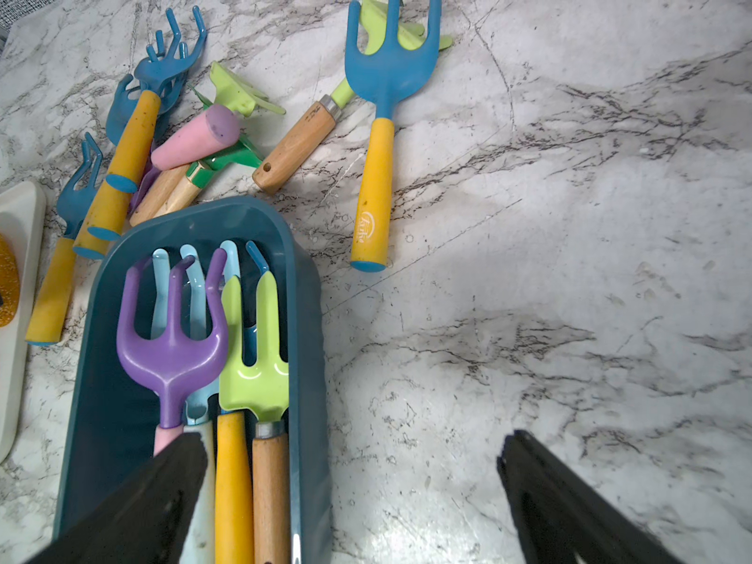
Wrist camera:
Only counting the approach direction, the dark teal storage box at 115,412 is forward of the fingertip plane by 96 millimetres.
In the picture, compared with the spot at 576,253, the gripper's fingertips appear lower.
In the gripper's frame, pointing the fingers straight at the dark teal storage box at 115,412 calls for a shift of 170 millimetres to the left and 95 millimetres down.
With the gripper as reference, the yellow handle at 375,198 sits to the right.
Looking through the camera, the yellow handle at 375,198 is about 217 millimetres away.
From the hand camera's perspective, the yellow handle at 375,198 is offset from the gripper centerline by 34 millimetres up.
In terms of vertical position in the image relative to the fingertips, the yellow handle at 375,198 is further up.
